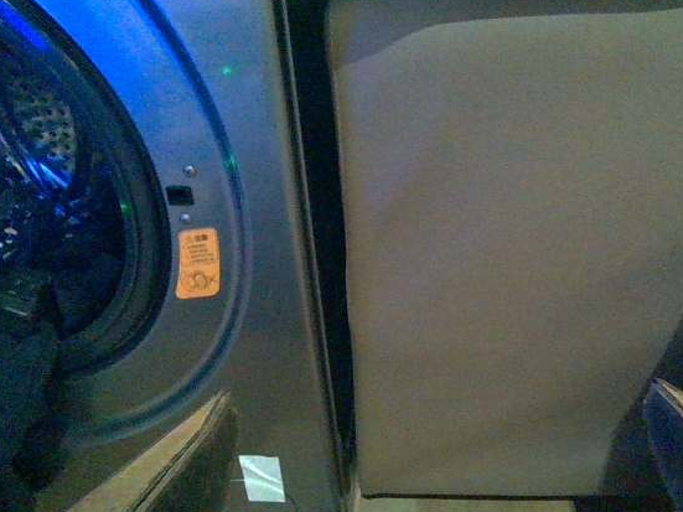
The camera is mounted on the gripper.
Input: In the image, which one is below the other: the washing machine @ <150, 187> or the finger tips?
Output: the finger tips
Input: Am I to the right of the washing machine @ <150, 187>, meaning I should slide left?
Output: yes
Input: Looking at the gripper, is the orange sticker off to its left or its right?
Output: left
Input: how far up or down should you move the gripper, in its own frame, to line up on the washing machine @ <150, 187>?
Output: 5.2 cm down
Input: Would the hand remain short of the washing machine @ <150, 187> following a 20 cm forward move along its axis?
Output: yes
